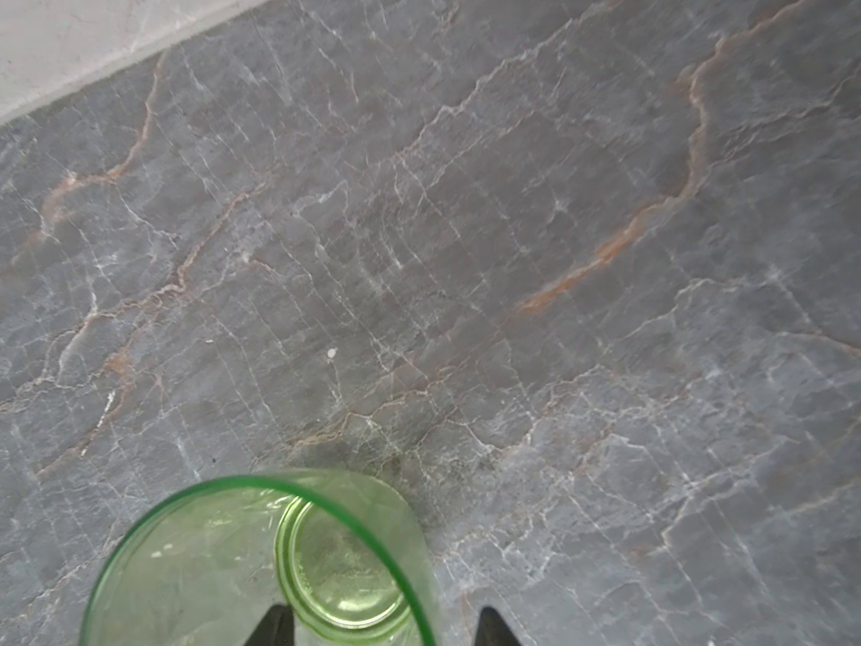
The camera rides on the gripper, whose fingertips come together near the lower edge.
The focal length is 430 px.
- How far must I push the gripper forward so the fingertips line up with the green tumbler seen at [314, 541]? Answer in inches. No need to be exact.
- Projected onto the approach axis, the distance from the fingertips to the green tumbler seen at [314, 541] comes to 3 in.
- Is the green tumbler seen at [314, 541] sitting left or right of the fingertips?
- Relative to my fingers, the green tumbler seen at [314, 541] is on my left.
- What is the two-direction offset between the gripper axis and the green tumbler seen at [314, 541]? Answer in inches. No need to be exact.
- To line the gripper up with the green tumbler seen at [314, 541] in its own frame, it should move 1 in to the left and 2 in down.
